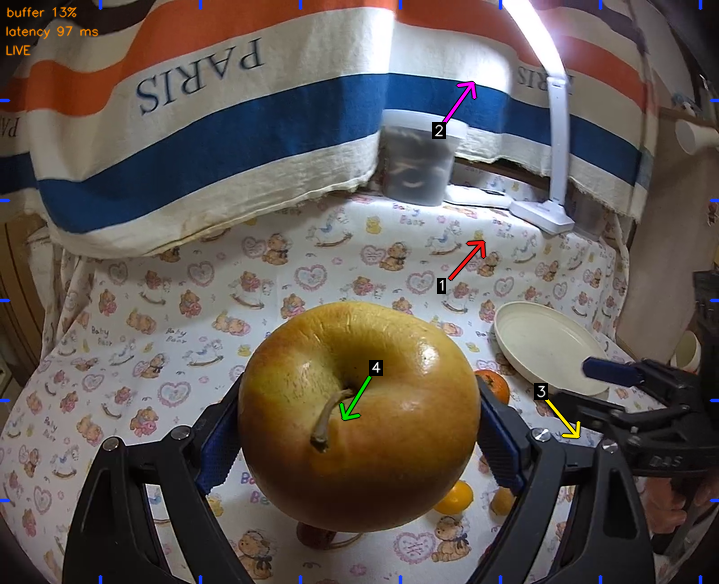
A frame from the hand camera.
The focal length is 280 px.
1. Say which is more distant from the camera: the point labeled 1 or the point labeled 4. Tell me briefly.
Farther: the point labeled 1
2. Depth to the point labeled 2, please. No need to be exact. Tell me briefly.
Roughly 25 cm from the viewpoint.
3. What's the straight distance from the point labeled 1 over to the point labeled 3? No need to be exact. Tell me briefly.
Around 26 cm.
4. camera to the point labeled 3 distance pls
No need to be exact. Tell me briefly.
19 cm.
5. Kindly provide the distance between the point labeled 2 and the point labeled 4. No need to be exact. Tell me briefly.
approx 39 cm
